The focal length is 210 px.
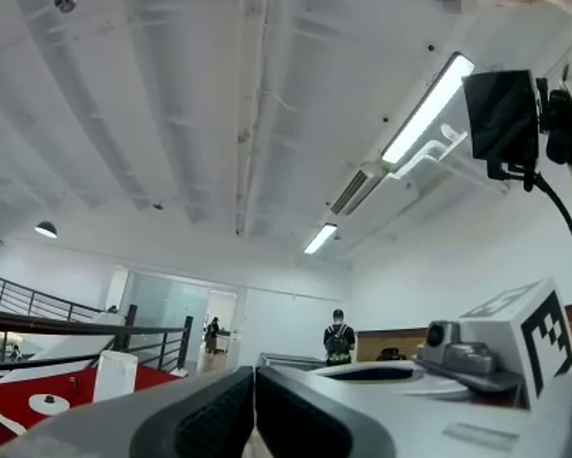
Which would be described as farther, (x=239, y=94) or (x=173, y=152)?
(x=173, y=152)

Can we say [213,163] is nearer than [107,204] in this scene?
Yes

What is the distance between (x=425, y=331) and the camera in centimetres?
287.3

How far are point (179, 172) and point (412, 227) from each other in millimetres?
4196

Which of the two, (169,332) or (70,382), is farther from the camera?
(169,332)

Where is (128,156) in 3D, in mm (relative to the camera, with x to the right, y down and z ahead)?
(-2752, -1399, 3167)

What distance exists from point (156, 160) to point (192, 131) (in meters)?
1.13

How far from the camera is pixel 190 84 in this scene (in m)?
2.11

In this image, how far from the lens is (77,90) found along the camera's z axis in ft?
6.24

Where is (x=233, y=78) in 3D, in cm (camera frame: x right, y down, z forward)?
(-50.6, -164.7, 206.4)

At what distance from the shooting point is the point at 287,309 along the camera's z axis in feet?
15.37

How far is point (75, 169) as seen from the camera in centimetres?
322.7

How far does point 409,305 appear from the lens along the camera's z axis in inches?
130.45

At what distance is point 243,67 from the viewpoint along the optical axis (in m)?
1.83

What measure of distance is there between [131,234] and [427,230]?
617.6 centimetres

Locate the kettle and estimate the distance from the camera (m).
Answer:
(115, 376), 0.429 m

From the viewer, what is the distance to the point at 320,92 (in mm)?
2098

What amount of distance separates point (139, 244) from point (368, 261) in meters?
5.33
